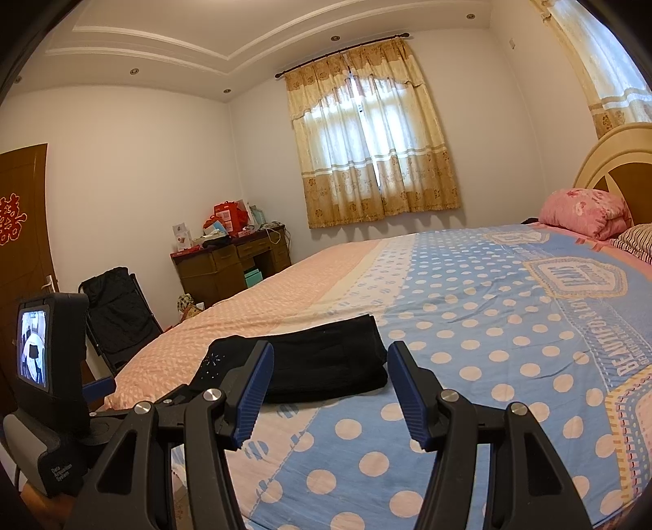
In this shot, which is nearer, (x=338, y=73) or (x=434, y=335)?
(x=434, y=335)

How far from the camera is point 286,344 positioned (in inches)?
15.89

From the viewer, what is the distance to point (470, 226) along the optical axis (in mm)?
2034

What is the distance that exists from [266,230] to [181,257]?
0.897 m

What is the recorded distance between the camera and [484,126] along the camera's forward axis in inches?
64.59

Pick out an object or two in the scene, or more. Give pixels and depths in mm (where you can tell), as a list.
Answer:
- bed (489,367): 275 mm
- pants (326,367): 336 mm
- pink pillow (583,212)

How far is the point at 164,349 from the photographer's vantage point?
1.625 feet

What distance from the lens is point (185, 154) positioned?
2.117 m

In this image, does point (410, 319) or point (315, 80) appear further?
point (315, 80)

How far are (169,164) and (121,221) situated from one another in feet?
2.656

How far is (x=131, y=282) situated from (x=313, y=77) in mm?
2701

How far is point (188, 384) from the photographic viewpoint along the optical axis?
1.147ft

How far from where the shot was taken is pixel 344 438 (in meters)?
0.241

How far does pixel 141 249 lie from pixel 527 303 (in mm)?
2451

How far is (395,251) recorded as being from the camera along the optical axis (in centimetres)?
108.4

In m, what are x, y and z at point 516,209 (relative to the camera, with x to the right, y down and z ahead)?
(1.729, -0.652, 1.762)

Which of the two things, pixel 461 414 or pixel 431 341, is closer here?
pixel 461 414

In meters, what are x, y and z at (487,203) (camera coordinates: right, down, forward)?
(1.459, -0.704, 1.882)
